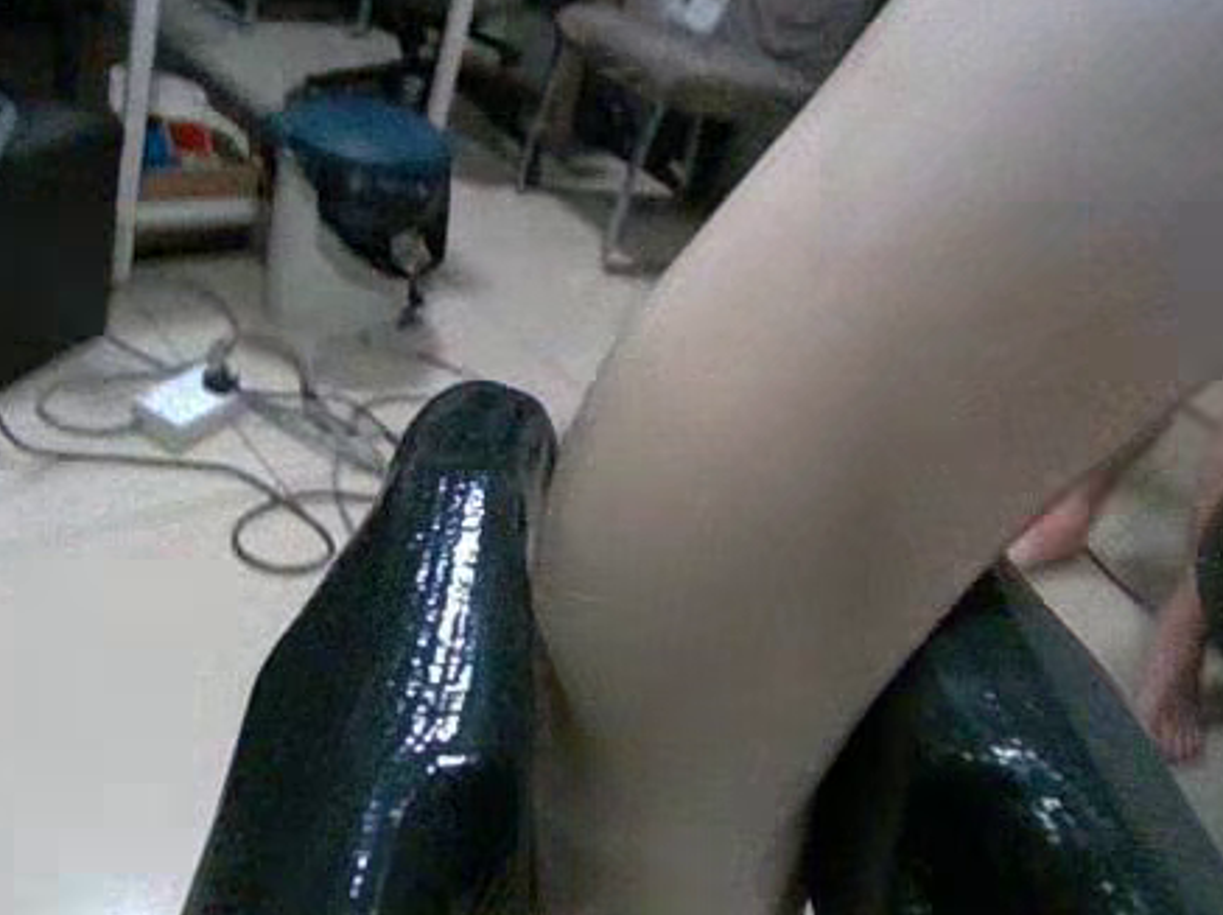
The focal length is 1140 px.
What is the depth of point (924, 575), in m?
0.061
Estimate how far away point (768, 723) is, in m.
0.064
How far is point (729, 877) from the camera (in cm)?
7.0
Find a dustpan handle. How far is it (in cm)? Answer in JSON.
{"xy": [975, 197], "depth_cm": 5.6}
